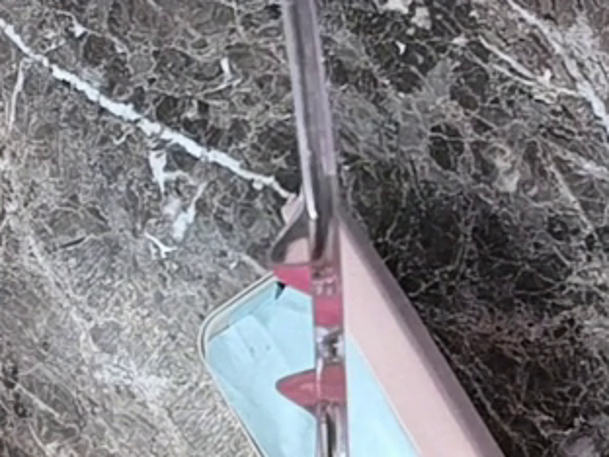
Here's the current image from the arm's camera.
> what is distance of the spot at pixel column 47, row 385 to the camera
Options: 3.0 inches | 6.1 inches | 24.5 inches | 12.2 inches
12.2 inches
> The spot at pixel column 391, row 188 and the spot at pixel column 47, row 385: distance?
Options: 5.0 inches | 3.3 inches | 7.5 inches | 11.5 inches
7.5 inches
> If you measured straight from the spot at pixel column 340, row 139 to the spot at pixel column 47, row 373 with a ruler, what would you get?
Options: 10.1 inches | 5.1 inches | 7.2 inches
7.2 inches
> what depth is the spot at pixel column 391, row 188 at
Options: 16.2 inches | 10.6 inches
10.6 inches
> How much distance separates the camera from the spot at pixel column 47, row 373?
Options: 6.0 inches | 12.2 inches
12.2 inches
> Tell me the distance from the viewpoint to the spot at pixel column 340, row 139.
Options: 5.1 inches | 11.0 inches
11.0 inches
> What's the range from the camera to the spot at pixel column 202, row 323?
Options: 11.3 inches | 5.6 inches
11.3 inches
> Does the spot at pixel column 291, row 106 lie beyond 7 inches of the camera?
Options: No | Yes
Yes
